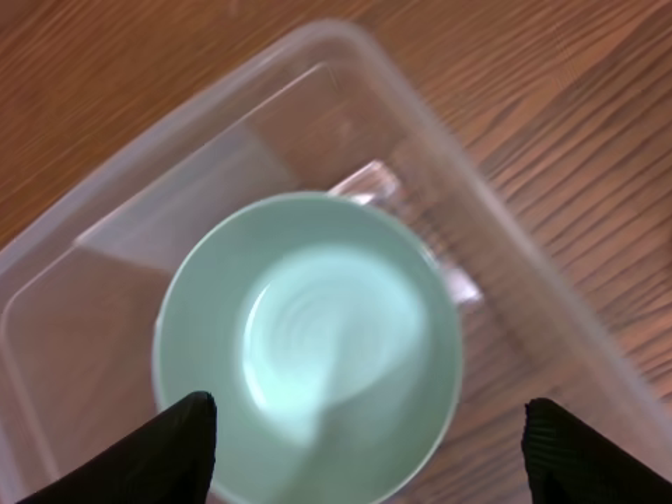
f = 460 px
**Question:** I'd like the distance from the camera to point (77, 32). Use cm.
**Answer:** 32.0

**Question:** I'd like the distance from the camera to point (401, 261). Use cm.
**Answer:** 19.0

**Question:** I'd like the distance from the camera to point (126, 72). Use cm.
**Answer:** 30.3

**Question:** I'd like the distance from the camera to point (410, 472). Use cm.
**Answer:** 15.4

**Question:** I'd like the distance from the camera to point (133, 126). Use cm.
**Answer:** 29.4

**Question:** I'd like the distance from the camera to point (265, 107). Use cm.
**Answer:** 16.9

